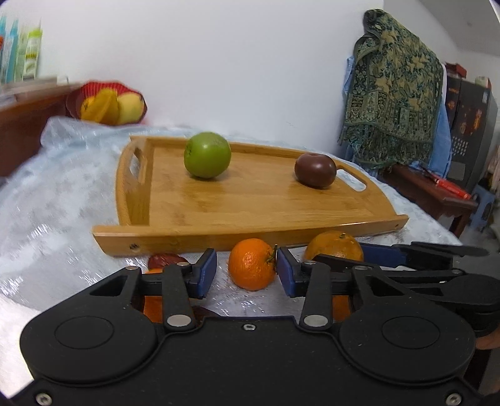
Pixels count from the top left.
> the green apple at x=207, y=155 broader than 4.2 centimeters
yes
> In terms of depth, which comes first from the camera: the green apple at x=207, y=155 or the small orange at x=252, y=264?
the small orange
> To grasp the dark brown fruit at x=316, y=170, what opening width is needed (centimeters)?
6.6 centimeters
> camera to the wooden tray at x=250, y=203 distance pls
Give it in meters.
0.268 meters
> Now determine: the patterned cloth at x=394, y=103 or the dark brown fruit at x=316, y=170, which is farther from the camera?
the patterned cloth
